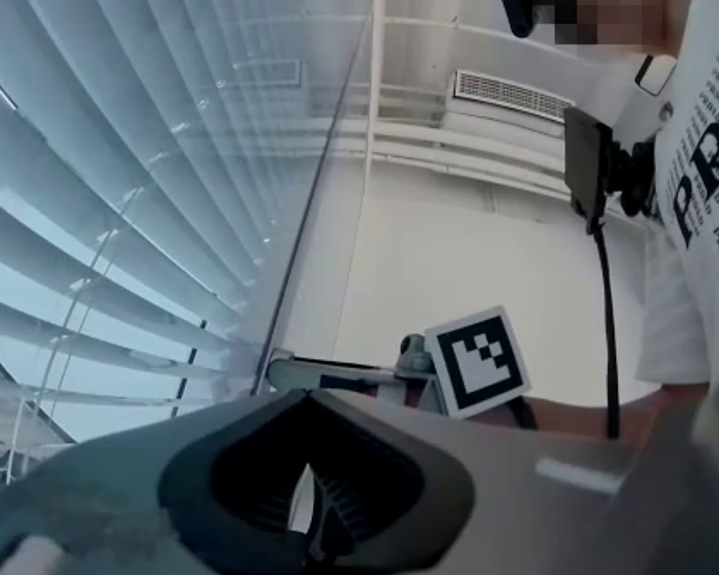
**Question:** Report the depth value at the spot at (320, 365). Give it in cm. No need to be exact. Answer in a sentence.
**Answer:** The spot at (320, 365) sits 20 cm from the camera.

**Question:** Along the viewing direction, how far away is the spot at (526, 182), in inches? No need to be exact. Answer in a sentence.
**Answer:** The spot at (526, 182) lies at roughly 69 in from the camera.

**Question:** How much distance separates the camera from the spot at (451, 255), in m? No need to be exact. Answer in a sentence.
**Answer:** The spot at (451, 255) has a depth from the camera of 1.76 m.

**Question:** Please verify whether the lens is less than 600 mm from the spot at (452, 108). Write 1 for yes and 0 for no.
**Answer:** 0

